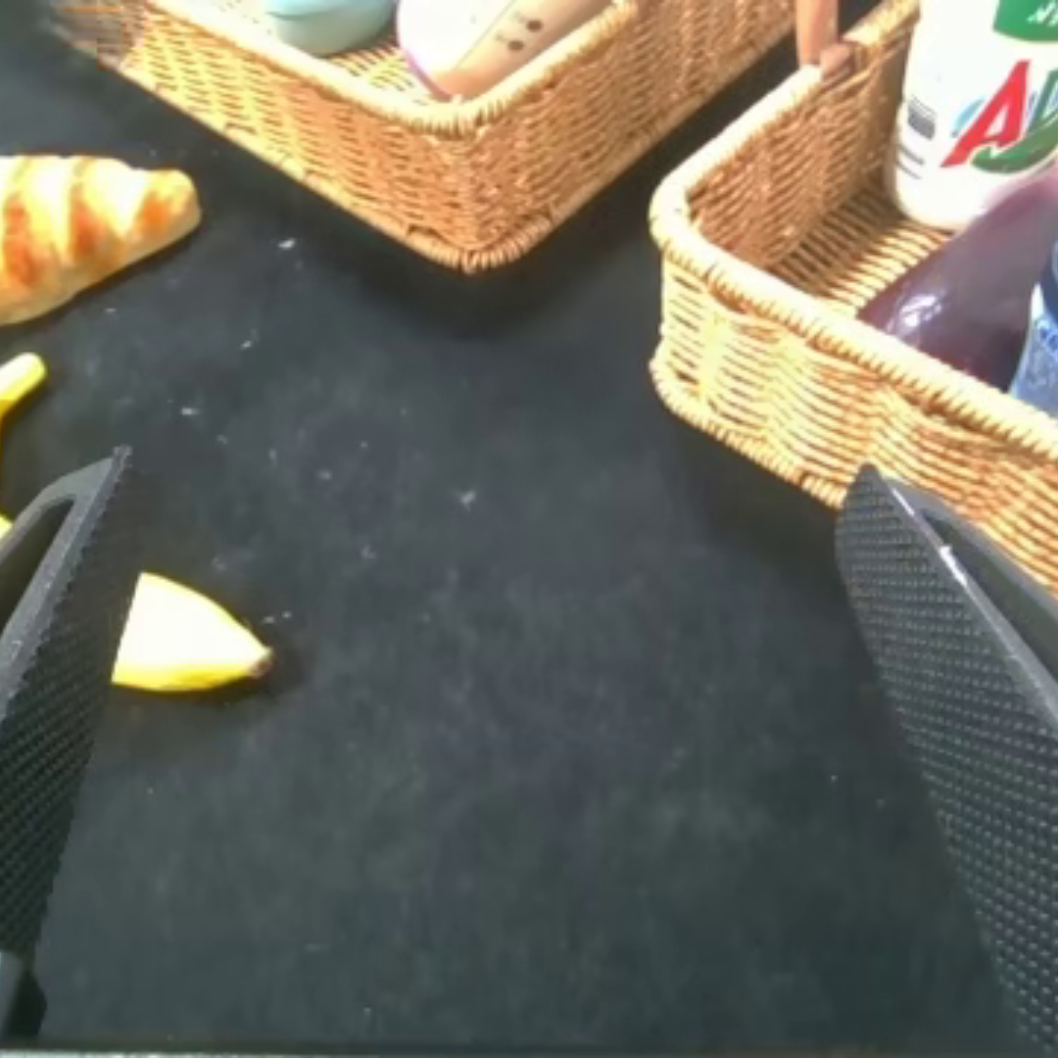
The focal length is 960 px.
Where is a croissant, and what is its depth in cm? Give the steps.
Pixel: (24, 224)
Opposite edges: (27, 157), (27, 318)
Size in the image = 318 - 157 = 161 px
Real size ≈ 6.7 cm
Depth = focal length × real size / size in the image = 960 × 6.7 / 161 = 40.0 cm
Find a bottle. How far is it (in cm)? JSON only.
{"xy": [1003, 54], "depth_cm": 26.9}
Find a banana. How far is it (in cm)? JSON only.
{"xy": [186, 648], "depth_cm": 27.9}
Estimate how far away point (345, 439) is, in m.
0.340
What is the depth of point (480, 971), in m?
0.237
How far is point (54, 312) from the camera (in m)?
0.410
